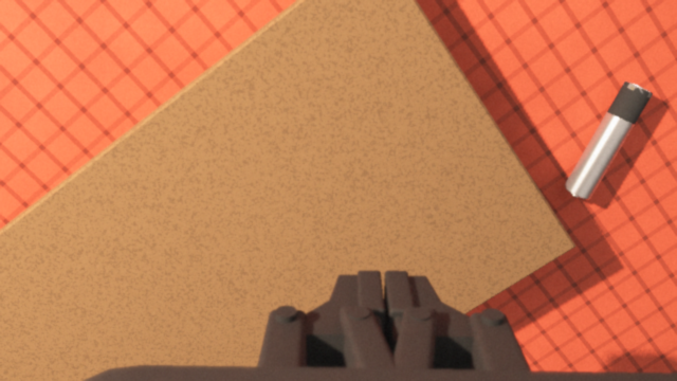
The z-distance from the camera to the box @ (272, 200) is 8 inches.
The battery @ (607, 140) is at a depth of 9 inches.
The direct distance between the box @ (272, 200) and pixel (138, 32) works out to 3 inches.
Pixel (653, 196) appears at a camera distance of 10 inches.
The estimated depth of pixel (138, 32) from the camera is 8 inches.
Pixel (524, 257) has a depth from the camera of 9 inches.
